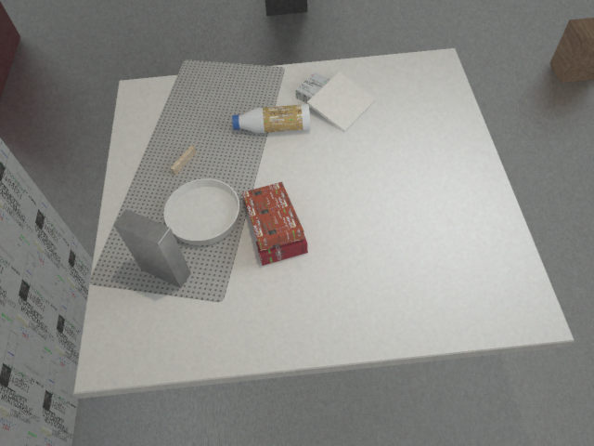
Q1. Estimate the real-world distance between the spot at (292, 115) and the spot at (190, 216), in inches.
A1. 11 in

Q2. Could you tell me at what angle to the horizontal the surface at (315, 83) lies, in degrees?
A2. 0°

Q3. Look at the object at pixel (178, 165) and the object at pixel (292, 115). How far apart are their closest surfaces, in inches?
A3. 3 in

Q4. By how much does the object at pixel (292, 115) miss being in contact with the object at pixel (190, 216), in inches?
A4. 5 in

